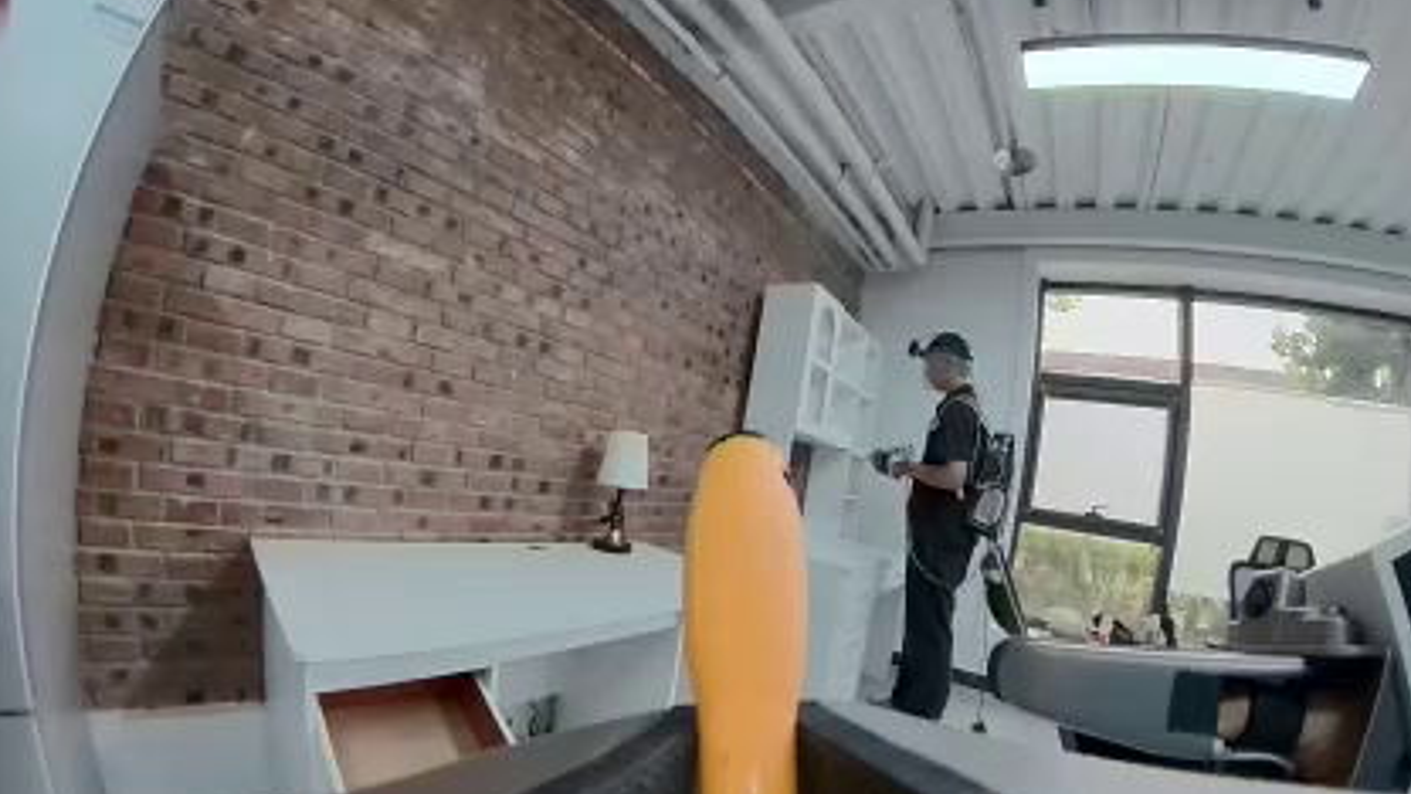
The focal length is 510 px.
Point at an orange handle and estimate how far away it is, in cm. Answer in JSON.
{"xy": [741, 544], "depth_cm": 10.5}
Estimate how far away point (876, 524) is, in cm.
326.6
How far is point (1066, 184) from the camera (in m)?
2.54
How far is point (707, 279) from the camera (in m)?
2.10
